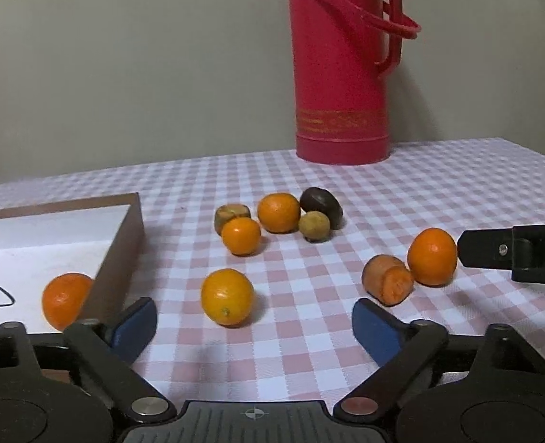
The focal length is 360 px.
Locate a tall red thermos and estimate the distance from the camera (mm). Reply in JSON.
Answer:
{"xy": [338, 69], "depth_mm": 453}

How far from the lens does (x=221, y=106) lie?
593 millimetres

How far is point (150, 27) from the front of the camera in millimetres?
524

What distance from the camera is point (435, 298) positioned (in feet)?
0.707

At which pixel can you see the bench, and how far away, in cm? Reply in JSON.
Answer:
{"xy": [470, 193], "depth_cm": 38.0}

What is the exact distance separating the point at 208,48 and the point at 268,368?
1.767 ft

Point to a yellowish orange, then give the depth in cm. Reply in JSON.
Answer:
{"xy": [226, 297], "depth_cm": 19.8}

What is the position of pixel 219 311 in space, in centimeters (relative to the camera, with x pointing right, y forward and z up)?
(-3.0, 19.7, -5.1)

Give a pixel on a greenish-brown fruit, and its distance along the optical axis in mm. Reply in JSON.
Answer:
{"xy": [315, 226], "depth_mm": 289}

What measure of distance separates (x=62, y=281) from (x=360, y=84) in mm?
434

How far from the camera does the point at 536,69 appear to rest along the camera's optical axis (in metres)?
0.609

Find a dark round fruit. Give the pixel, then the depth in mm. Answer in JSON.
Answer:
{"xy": [321, 202], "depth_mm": 306}

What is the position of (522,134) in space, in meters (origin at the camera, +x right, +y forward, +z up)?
(0.588, 0.665, 0.199)

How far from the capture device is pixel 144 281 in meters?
0.255

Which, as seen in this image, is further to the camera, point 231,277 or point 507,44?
point 507,44

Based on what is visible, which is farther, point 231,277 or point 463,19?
point 463,19

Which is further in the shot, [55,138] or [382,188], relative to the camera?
[55,138]

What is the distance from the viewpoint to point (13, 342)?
74mm

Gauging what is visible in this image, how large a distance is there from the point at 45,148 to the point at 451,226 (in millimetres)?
680

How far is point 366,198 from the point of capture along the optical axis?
0.384 m

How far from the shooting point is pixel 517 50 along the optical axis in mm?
591

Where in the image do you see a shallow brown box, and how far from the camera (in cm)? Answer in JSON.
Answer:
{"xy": [121, 264], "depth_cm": 23.4}

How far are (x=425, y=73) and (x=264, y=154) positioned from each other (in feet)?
1.159
